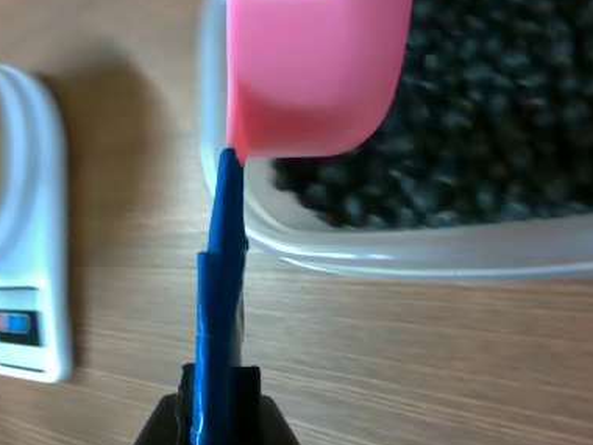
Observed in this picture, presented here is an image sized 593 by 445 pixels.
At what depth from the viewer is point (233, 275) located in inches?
3.27

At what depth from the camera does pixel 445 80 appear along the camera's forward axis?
0.580 feet

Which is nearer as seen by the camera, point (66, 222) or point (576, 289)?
point (576, 289)

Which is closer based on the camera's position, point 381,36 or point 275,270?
point 381,36

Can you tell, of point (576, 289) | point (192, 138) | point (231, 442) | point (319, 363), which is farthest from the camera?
point (192, 138)

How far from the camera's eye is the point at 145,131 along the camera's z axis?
28.7 centimetres

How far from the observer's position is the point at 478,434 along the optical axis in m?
0.191

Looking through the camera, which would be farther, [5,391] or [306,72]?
[5,391]

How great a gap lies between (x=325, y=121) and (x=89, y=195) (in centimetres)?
23.8

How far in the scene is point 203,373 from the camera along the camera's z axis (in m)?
0.076

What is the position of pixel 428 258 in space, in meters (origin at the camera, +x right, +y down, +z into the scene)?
(0.033, 0.009, 0.134)

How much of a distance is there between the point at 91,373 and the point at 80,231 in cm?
9.1

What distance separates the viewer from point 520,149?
16.0 centimetres

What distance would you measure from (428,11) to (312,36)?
0.284ft

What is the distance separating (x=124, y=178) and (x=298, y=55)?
0.698 ft

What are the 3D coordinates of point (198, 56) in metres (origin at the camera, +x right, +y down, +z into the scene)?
(-0.053, -0.089, 0.270)

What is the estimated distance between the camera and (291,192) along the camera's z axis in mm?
177

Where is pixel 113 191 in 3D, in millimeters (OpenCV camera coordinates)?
(-113, -19, 299)

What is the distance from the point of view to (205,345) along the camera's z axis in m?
0.077

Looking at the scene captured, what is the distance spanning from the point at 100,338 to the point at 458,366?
0.207 metres

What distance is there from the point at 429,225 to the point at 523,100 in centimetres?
4.7

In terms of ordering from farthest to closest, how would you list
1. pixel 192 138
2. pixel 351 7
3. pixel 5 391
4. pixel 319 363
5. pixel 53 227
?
pixel 5 391
pixel 53 227
pixel 192 138
pixel 319 363
pixel 351 7

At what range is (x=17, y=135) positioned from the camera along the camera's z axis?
0.963 ft
